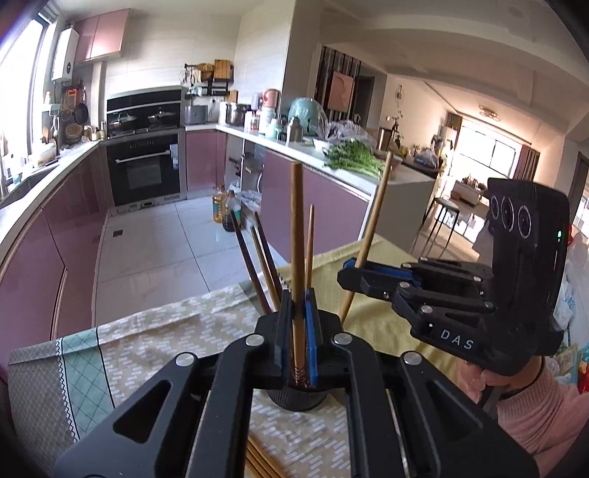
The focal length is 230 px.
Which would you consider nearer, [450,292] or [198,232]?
[450,292]

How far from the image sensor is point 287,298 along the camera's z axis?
0.361 feet

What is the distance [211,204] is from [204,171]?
36.4 centimetres

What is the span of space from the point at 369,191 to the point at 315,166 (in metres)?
0.298

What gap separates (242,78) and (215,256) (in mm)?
1942

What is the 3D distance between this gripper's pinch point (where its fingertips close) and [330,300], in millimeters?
272

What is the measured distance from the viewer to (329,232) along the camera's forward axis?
1.015 metres

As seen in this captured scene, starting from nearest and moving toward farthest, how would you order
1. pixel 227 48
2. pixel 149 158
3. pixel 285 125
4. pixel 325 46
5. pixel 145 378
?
pixel 145 378 < pixel 285 125 < pixel 149 158 < pixel 227 48 < pixel 325 46

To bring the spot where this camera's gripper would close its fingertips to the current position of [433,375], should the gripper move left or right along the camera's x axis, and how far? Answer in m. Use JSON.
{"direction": "right", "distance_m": 0.046}

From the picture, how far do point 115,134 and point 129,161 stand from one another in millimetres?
340

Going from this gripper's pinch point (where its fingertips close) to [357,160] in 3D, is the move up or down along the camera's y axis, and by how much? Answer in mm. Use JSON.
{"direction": "up", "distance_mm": 351}

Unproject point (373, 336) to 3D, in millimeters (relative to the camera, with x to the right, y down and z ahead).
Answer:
(125, 160, 327)

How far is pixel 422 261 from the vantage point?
169 millimetres

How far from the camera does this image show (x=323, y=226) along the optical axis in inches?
41.07

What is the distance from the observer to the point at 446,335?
0.335 feet

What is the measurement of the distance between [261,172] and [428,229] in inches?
105.60

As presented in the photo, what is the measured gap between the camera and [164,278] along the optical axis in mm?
1291

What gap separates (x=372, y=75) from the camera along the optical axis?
11.735ft

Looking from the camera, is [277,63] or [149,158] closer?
[277,63]

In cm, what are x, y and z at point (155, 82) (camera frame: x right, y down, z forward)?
(-156.1, -171.5, 168.7)

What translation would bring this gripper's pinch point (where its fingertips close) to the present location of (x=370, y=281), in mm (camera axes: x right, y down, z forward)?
(53, -4, 22)

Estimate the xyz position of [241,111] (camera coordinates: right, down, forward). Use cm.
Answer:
(-50.0, -114.3, 178.4)

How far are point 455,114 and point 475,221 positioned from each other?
12.581ft

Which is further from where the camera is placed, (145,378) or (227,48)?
(227,48)

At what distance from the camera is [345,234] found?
93.2 centimetres

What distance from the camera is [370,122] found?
13.156 feet

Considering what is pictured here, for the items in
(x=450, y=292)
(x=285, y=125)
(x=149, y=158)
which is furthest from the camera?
(x=149, y=158)
